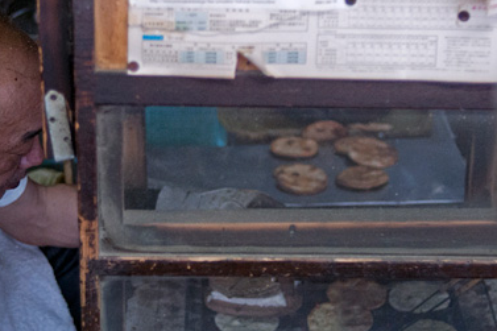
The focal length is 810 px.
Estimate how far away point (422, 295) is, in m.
1.197
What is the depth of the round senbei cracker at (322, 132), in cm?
112.8
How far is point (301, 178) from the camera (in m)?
1.256
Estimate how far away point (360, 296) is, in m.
1.199
